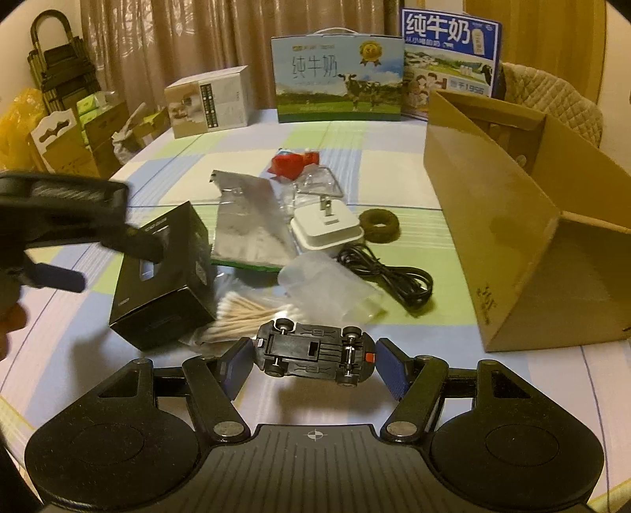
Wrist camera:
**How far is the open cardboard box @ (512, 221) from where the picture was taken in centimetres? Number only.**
16.1

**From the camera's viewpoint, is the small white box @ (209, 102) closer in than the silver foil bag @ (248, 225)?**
no

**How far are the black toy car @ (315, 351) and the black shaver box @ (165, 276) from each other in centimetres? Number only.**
13.2

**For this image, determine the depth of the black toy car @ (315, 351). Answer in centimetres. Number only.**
13.0

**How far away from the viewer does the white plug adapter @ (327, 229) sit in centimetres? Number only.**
27.3

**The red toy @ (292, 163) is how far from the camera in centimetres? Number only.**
37.2

